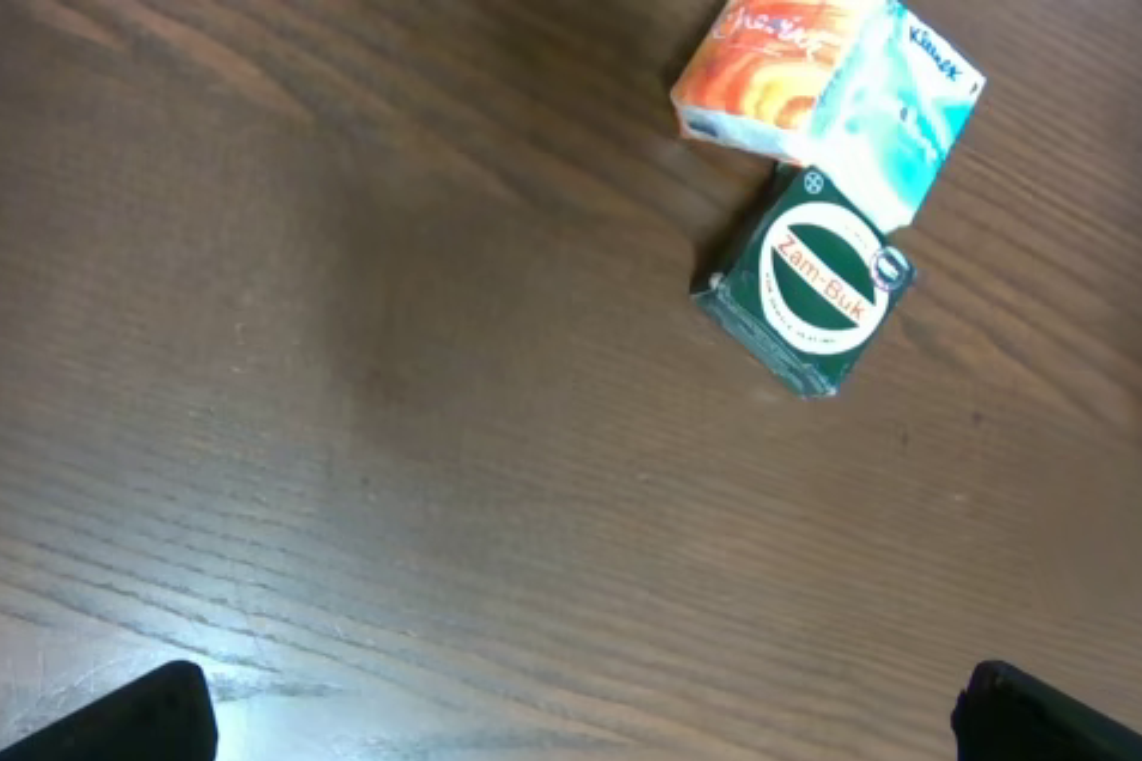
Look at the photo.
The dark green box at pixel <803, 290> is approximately 6.2 centimetres in width.
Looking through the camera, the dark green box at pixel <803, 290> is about 28.5 centimetres away.
